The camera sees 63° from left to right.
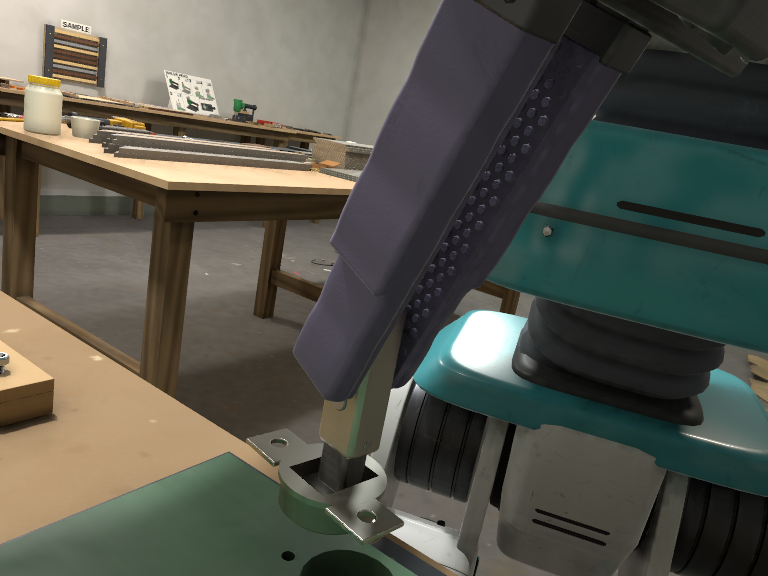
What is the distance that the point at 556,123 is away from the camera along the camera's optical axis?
0.531ft

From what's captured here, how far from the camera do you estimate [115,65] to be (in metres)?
4.289

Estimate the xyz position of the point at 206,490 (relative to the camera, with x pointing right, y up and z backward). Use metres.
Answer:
(-0.072, -0.083, -0.254)

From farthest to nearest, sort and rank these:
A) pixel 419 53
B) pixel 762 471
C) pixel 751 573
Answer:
pixel 751 573
pixel 762 471
pixel 419 53

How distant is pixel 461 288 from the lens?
0.190 meters

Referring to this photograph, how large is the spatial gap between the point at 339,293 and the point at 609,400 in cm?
39.7

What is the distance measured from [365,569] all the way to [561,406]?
311 mm

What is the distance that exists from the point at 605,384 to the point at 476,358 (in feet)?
0.365

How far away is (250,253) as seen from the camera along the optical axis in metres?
4.236

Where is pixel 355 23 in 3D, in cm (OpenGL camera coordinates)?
(-27.8, 258.2, -607.9)

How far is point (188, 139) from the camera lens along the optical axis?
203.1 cm

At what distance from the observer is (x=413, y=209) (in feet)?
0.508

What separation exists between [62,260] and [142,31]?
1.965 metres

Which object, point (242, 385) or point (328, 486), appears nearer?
point (328, 486)

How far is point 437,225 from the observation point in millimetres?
160

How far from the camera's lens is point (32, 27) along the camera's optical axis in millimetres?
3806

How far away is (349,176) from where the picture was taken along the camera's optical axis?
6.816 feet

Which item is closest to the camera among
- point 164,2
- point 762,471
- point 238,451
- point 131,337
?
point 238,451

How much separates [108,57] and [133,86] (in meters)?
0.258

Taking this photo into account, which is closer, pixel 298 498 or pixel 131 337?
pixel 298 498

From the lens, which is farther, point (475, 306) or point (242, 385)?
point (475, 306)

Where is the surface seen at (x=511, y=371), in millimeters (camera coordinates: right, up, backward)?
(112, -73, -547)

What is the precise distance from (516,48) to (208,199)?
1458 mm
